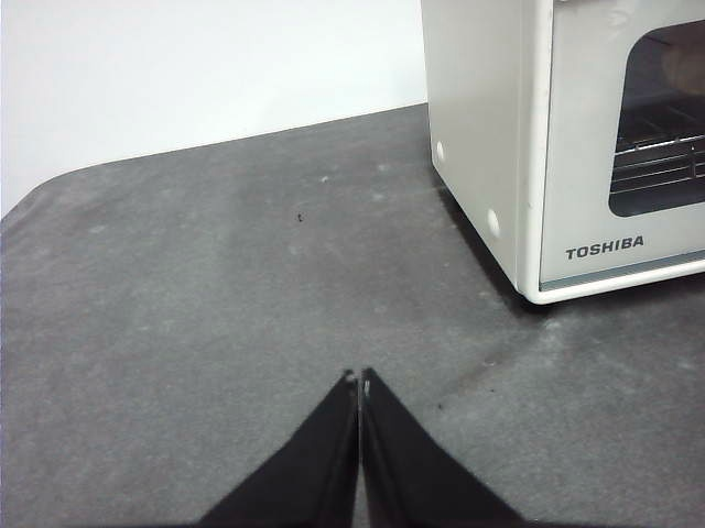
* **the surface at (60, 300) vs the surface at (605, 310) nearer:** the surface at (605, 310)
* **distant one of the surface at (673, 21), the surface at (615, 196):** the surface at (615, 196)
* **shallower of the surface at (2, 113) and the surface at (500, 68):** the surface at (500, 68)
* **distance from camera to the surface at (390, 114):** 68.0 centimetres
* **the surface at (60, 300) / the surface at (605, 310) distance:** 40.4 centimetres
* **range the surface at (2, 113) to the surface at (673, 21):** 74.1 centimetres
